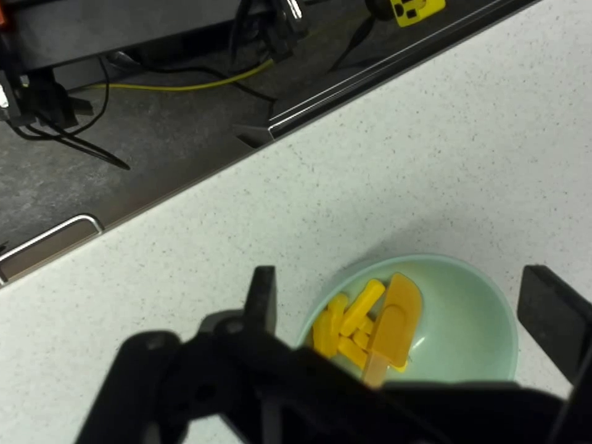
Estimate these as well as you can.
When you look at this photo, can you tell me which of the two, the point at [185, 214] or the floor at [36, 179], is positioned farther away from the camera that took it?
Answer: The floor at [36, 179]
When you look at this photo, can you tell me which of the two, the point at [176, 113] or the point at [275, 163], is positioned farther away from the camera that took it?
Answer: The point at [176, 113]
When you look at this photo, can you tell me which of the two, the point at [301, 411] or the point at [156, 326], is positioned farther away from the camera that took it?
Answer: The point at [156, 326]
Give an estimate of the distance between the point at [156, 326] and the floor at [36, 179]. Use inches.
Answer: 42.1 inches
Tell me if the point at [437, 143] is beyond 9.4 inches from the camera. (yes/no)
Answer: Yes
